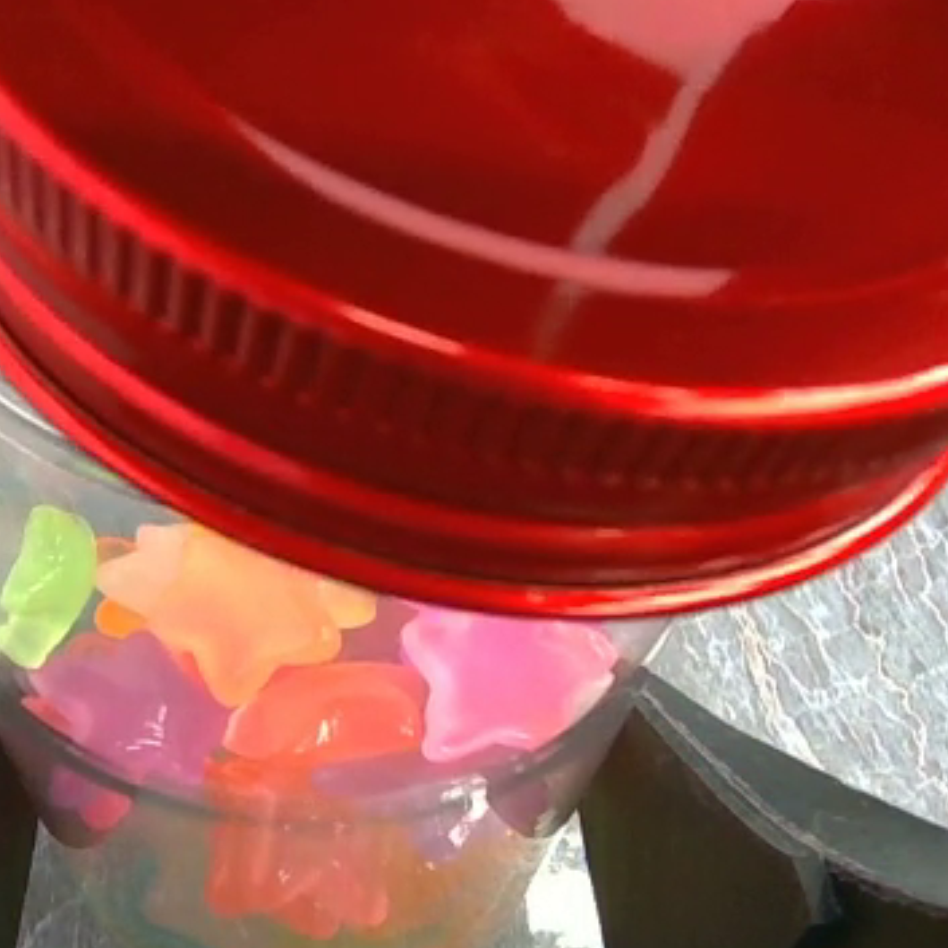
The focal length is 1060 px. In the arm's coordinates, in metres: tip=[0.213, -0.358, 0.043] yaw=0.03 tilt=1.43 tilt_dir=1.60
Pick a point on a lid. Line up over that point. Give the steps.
Lid: at (522, 253)
Going straight down, the gripper lands at: (317, 753)
Gap right in the image ≈ 0.009 m
Gap up in the image ≈ -0.028 m (measured parallel to the ground, though from here the point appears above the landing spot)
Image right, in the arm's axes = (cos(yaw), sin(yaw)) = (cos(0.03), sin(0.03)) = (1.000, 0.030)
Image up, in the arm's axes = (-sin(yaw), cos(yaw)) = (-0.030, 1.000)
Move = gap right × image right + gap up × image up = 0.009 × (1.000, 0.030) + (-0.028) × (-0.030, 1.000) = (0.010, -0.028) m
Goal = tip + move = (0.213, -0.358) + (0.010, -0.028) = (0.223, -0.386) m
Length of the move = √(0.010² + (-0.028)²) = 0.030 m
Lined up already (within 0.02 m)? 0.030 ≥ 0.02, so no
